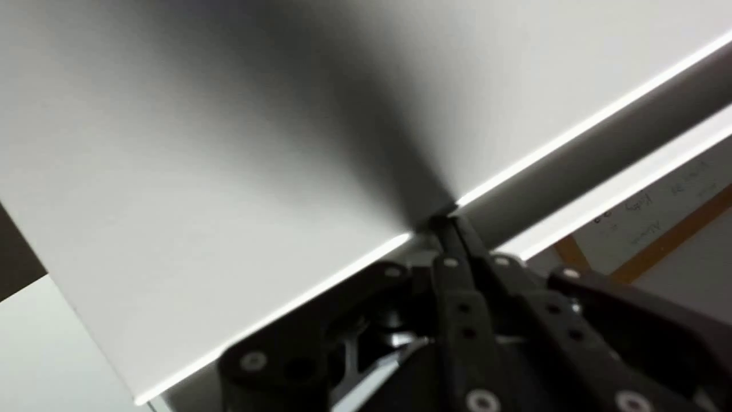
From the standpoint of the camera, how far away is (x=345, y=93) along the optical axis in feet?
0.546

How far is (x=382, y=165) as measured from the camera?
171 mm

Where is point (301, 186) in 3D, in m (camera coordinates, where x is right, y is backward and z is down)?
(-0.027, -0.171, -0.009)

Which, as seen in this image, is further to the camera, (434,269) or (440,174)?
(440,174)

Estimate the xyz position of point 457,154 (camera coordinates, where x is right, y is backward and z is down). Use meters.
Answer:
(0.036, -0.172, -0.022)

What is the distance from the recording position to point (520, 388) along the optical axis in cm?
8.3

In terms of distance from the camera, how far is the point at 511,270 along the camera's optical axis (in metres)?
0.126

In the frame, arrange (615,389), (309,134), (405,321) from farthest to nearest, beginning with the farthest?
(309,134) > (405,321) > (615,389)

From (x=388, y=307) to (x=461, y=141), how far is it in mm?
83

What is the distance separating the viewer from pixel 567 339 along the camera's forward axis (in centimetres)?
8.8

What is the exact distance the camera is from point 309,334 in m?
0.098

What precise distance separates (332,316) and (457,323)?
0.100 ft

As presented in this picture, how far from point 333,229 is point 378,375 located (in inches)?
2.70

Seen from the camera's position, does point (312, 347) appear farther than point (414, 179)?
No

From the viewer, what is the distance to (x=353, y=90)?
0.167m

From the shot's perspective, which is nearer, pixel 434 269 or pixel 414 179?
pixel 434 269

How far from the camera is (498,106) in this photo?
0.170m

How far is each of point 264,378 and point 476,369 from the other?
4.2 centimetres

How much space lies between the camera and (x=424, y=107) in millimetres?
169

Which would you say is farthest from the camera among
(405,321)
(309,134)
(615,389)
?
(309,134)

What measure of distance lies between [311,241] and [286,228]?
0.012m

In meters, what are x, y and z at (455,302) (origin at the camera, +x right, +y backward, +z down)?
(0.021, -0.102, 0.023)
